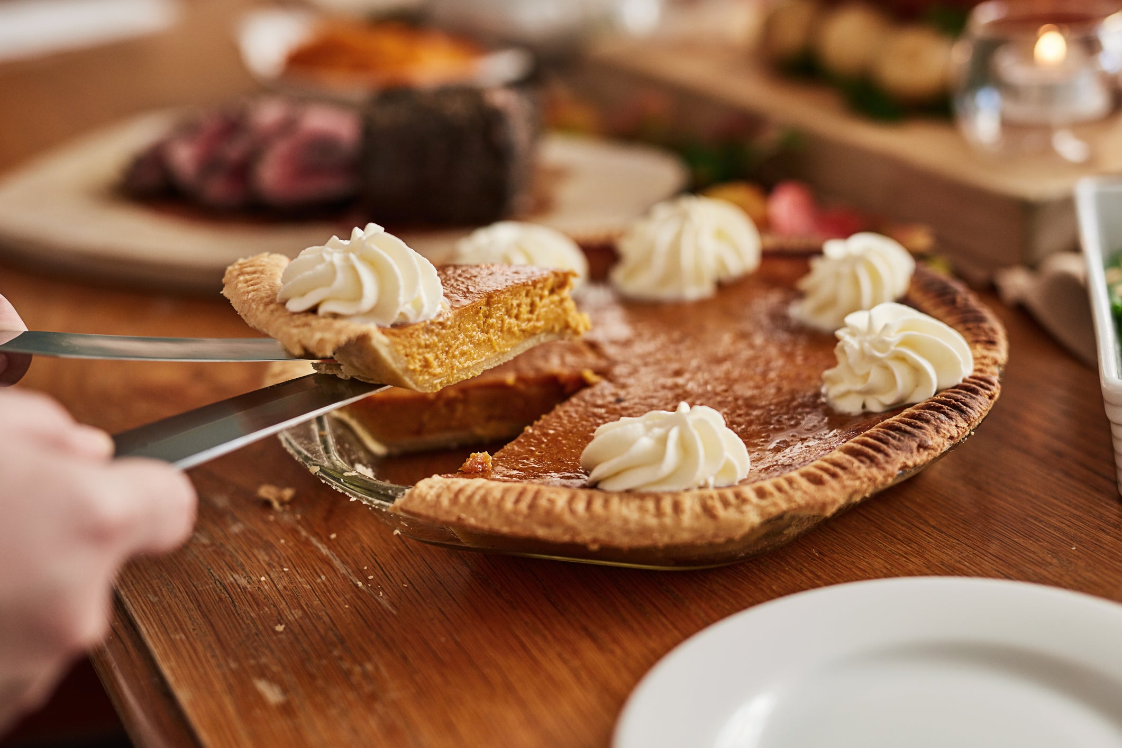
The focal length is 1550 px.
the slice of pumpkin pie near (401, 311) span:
12.0 cm
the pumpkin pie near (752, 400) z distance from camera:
53.9 cm
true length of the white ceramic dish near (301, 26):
19.5 cm
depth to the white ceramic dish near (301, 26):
111.5 cm
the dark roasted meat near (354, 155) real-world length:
21.0 cm
